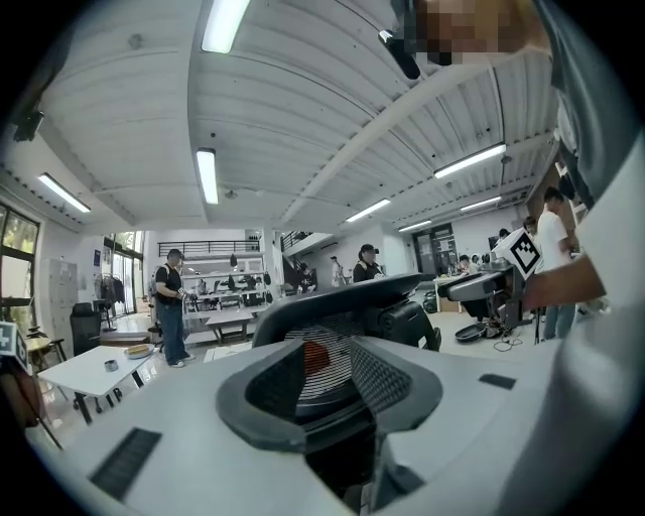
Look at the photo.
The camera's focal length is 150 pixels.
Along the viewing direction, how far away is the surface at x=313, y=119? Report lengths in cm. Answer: The depth is 135.4 centimetres.
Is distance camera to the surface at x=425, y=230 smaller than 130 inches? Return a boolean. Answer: False
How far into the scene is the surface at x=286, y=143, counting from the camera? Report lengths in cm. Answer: 166.7 centimetres from the camera.
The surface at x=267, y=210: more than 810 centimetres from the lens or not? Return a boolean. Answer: False
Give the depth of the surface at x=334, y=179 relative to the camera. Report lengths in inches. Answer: The surface at x=334, y=179 sits about 102.7 inches away.
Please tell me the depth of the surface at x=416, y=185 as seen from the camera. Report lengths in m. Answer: That's 2.873 metres.
